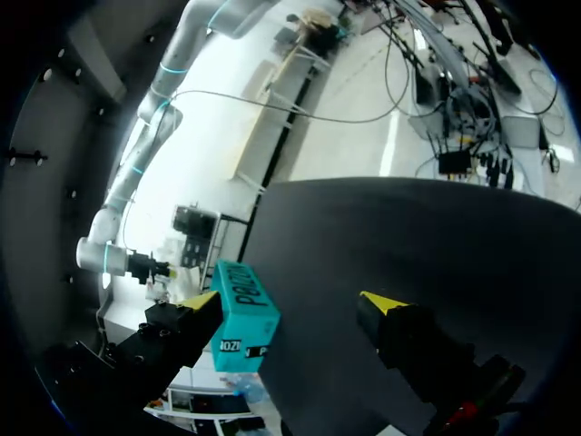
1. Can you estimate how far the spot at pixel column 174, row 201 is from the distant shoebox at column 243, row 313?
about 2.84 m
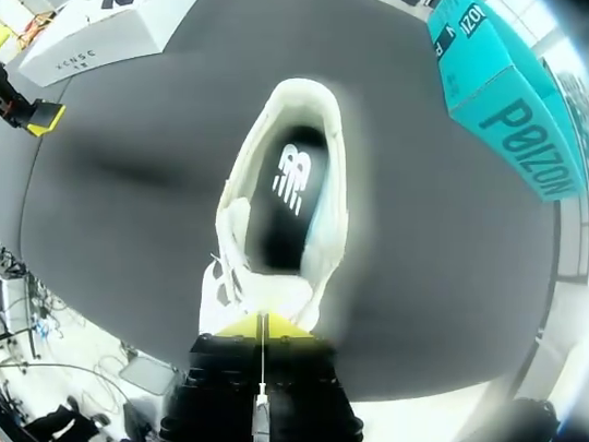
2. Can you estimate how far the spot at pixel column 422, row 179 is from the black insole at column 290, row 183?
about 0.17 m
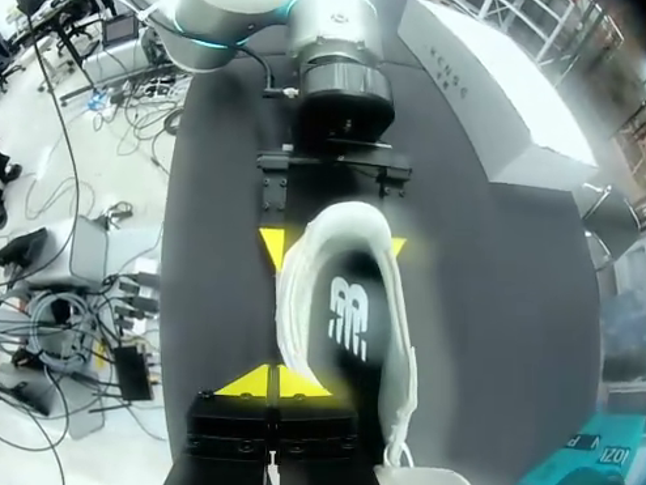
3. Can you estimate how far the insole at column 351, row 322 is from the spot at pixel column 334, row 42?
about 0.23 m
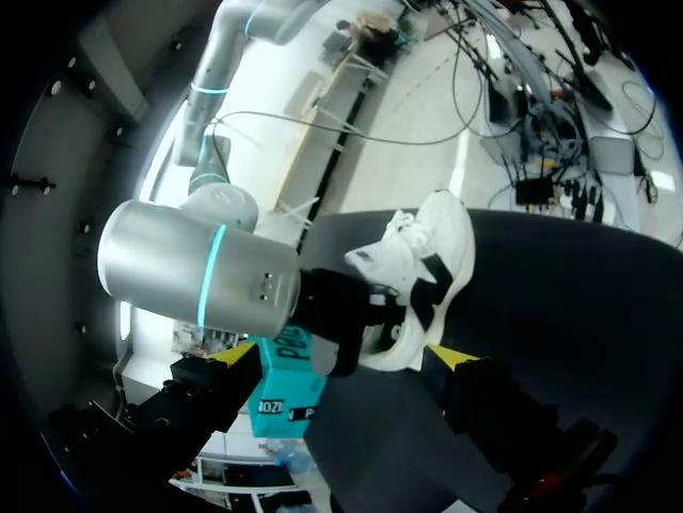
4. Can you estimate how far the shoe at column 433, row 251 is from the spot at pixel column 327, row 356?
about 0.19 m
